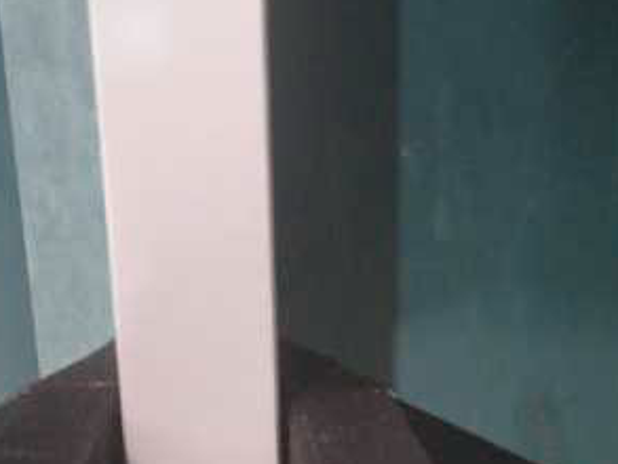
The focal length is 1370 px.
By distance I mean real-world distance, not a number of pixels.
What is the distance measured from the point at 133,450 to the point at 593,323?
0.070 metres

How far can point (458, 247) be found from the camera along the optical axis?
0.555 feet

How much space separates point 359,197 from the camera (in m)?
0.167

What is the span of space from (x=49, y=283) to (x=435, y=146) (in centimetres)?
5.0

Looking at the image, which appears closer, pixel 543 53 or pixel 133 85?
pixel 133 85

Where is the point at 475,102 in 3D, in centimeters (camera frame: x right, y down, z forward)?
(1.9, -1.5, 16.3)

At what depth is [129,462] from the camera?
0.127m

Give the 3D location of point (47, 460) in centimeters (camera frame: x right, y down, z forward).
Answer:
(-2.0, 1.8, 10.4)

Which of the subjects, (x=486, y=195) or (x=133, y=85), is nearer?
(x=133, y=85)

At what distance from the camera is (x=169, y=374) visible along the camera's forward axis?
12.5cm

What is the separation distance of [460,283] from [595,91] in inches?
1.09

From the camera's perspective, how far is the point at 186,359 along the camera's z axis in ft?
0.407

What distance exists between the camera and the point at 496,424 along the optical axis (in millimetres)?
178

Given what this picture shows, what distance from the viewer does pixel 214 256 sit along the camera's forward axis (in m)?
0.121

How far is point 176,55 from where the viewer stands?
0.380 feet

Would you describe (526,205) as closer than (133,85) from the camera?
No

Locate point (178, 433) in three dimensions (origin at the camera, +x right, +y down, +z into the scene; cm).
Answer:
(-1.2, 1.9, 12.6)

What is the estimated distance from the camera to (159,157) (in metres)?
0.118
